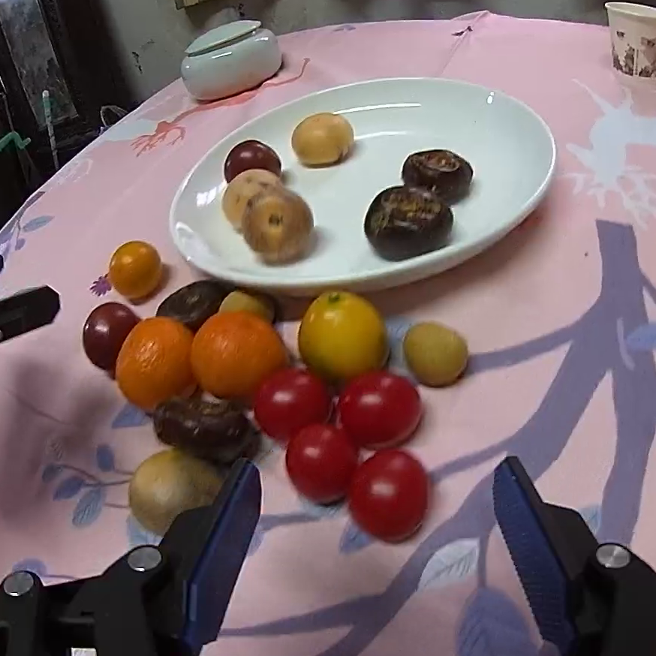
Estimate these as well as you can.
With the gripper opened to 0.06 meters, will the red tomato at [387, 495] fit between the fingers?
yep
